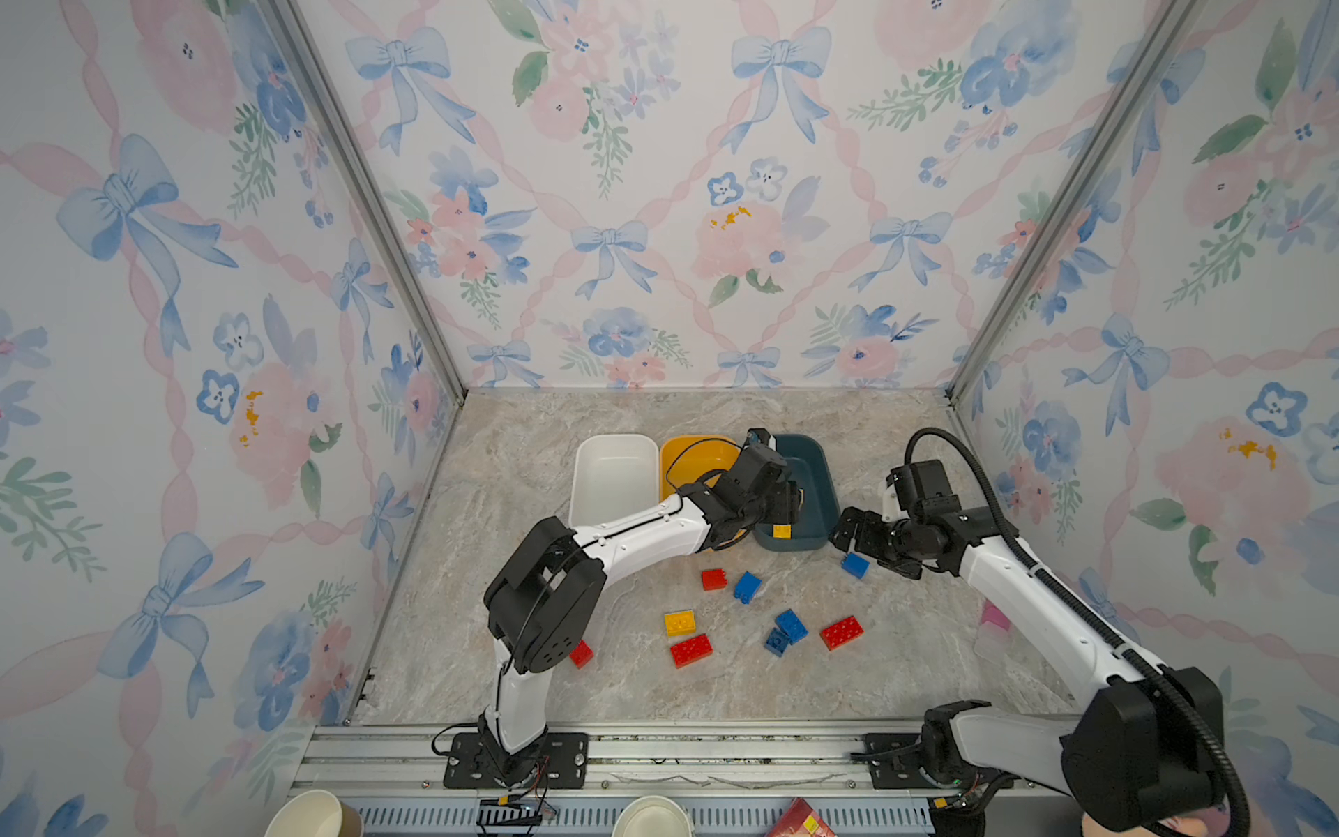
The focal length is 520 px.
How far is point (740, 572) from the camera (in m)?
0.942
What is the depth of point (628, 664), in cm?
84.5
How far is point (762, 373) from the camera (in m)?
1.240
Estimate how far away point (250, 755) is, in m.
0.666
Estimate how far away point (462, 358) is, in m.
1.187
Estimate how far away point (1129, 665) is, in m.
0.432
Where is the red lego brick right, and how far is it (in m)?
(849, 630), 0.862 m
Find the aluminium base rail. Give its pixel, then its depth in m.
(729, 779), 0.742 m
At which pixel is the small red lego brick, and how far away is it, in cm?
(713, 580), 93.7 cm
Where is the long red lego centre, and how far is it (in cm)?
(685, 654), 83.8 cm
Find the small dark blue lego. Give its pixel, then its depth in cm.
(777, 642), 85.2 cm
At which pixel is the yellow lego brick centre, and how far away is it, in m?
(680, 623), 0.882 m
